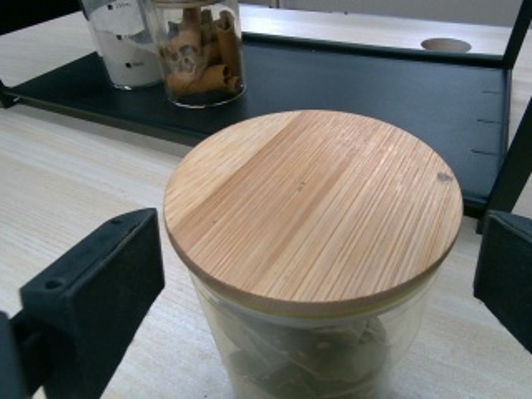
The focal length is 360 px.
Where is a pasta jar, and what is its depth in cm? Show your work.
Location: (195, 27)
Edges: (158, 55), (239, 47)
Size in pixels = √((239 − 158)² + (55 − 47)²) = 81 px
Real size ≈ 7.1 cm
Distance from the camera = focal length × real size / size in pixels = 360 × 7.1 / 81 = 31.6 cm
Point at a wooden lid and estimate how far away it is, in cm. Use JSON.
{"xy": [315, 201], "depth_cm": 10.9}
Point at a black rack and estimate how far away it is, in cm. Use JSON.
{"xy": [438, 93], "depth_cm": 33.2}
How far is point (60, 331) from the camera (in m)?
0.060
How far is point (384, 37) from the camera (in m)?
0.476
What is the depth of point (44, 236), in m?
0.225
